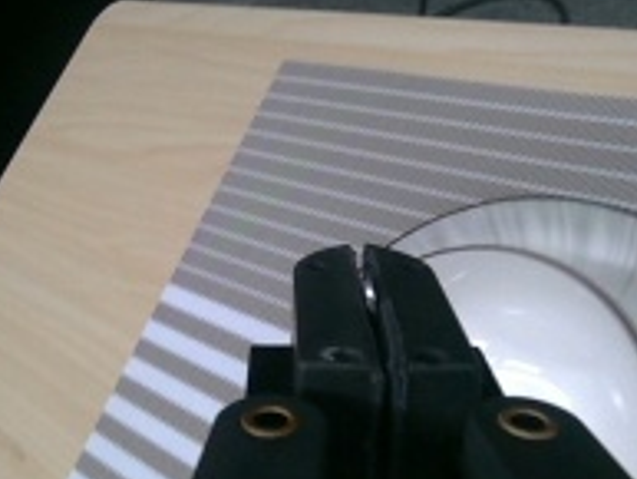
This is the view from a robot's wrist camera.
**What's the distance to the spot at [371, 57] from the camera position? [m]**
0.403 metres.

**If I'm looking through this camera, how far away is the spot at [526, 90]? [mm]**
348 millimetres.

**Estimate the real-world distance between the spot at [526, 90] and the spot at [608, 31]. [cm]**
4.5 centimetres.

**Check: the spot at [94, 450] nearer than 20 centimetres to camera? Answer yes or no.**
No.

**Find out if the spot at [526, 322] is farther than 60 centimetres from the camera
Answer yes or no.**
No.

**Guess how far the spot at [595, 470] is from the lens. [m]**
0.064 metres.

